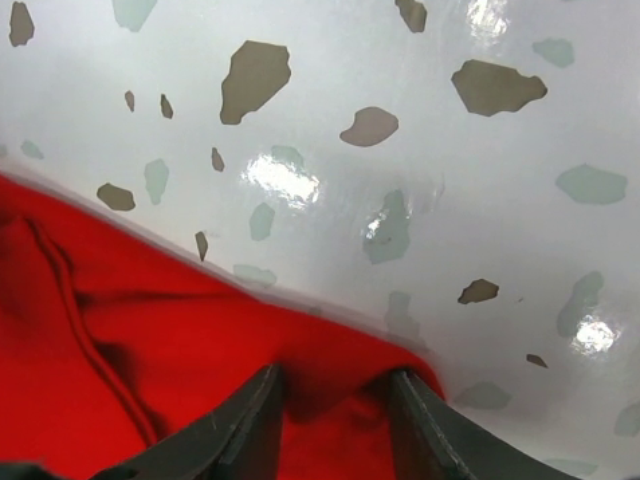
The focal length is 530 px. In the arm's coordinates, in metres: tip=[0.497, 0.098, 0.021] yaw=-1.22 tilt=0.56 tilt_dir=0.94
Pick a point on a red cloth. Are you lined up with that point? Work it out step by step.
Red cloth: at (85, 345)
Spot straight below the gripper: (336, 373)
Error right in the image ≈ -0.085 m
Error up in the image ≈ -0.003 m
Image right, in the arm's axes = (cos(yaw), sin(yaw)) = (cos(-1.22), sin(-1.22)) = (0.344, -0.939)
Image up, in the arm's axes = (-sin(yaw), cos(yaw)) = (0.939, 0.344)
Move = error right × image right + error up × image up = -0.085 × (0.344, -0.939) + (-0.003) × (0.939, 0.344) = (-0.032, 0.079) m
Goal = tip + move = (0.497, 0.098) + (-0.032, 0.079) = (0.465, 0.177) m
Distance to move = √((-0.032)² + 0.079²) = 0.085 m
Lined up (within 0.02 m)? 0.085 ≥ 0.02, so no
